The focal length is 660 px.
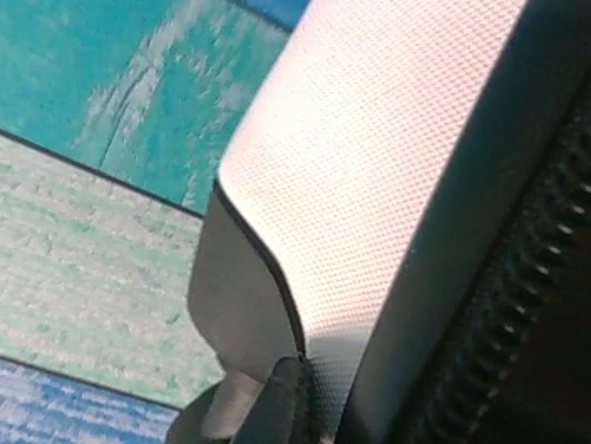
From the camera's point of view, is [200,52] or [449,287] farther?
[200,52]

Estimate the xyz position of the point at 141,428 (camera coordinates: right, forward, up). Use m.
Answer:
(-0.066, 0.297, -0.088)

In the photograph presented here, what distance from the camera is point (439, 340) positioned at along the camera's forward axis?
7.0cm

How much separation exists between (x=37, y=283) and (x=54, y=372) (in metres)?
0.039

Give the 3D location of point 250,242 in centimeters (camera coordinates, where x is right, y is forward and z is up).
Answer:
(-0.8, 11.6, -0.3)

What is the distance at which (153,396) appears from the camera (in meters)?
0.293

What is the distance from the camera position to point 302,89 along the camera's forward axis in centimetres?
10.7

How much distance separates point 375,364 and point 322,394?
1.7 cm

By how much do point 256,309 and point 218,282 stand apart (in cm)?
1.7

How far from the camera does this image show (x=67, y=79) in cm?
24.4

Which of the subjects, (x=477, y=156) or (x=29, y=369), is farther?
(x=29, y=369)

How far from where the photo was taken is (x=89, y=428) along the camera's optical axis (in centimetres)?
29.1

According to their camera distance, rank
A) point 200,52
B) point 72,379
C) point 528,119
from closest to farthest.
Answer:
1. point 528,119
2. point 200,52
3. point 72,379

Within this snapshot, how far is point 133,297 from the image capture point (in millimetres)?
277

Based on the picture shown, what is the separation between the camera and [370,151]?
9.2 centimetres

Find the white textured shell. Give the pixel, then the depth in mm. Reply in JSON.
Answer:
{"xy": [481, 12], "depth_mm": 77}

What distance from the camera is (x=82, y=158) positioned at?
0.254 m
